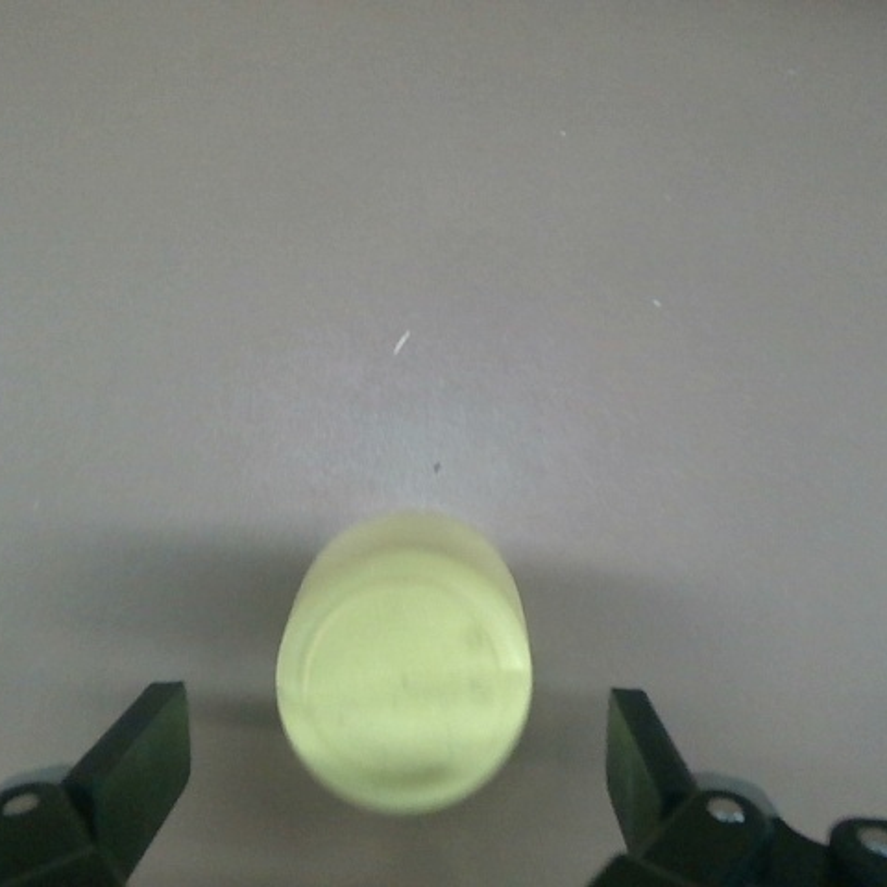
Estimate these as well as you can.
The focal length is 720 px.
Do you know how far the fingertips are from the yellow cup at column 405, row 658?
around 20 mm
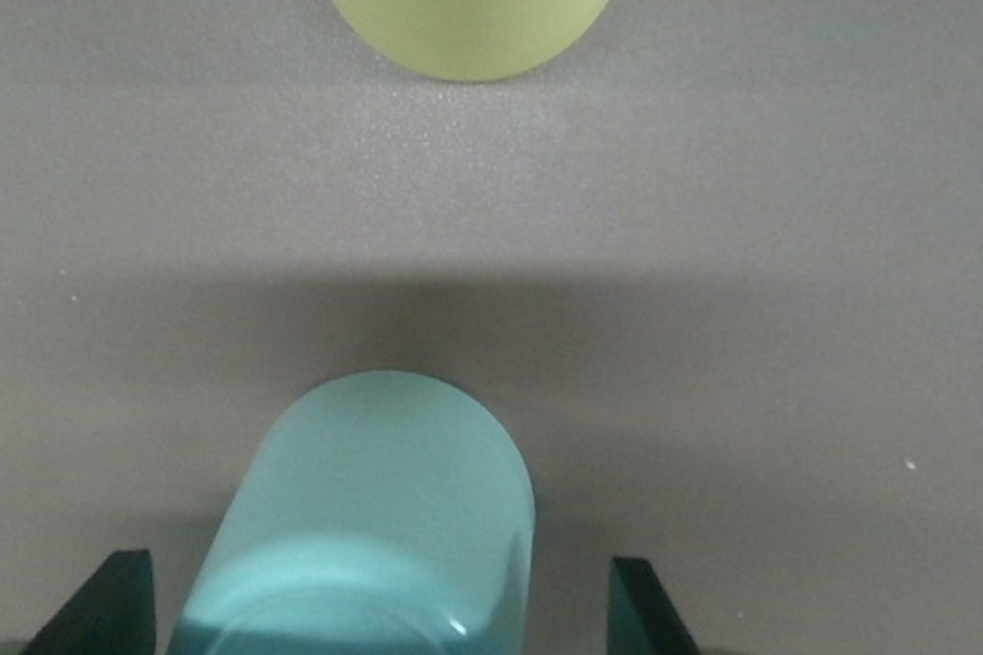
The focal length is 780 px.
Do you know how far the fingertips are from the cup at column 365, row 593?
around 49 mm
